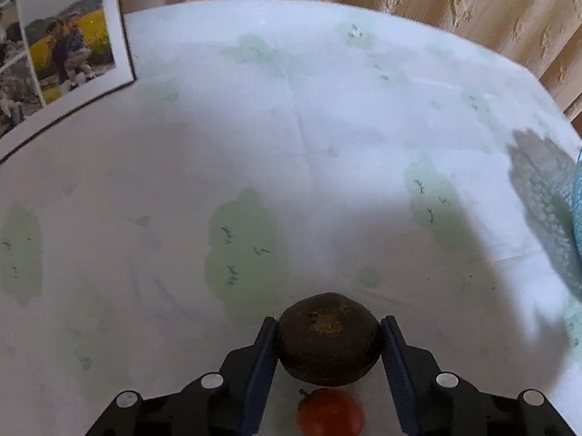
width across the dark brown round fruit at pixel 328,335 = 3.8 centimetres
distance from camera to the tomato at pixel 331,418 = 10.4 centimetres
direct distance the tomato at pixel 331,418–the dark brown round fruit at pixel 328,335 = 3.6 centimetres
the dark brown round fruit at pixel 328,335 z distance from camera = 10.5 centimetres
